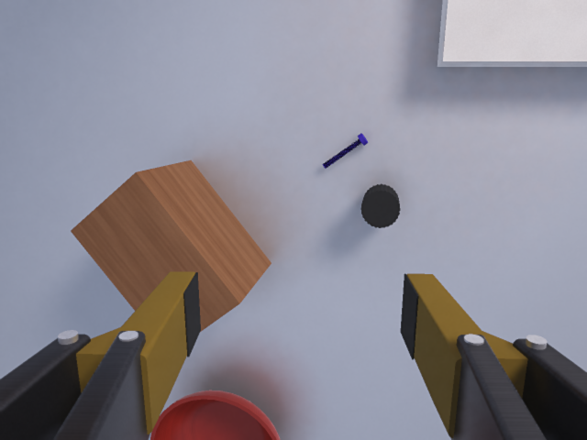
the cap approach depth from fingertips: 11.7 cm
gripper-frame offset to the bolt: 2.9 cm right, 3.9 cm up and 14.4 cm forward
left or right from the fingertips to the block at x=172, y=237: Left
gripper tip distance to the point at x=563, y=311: 21.5 cm
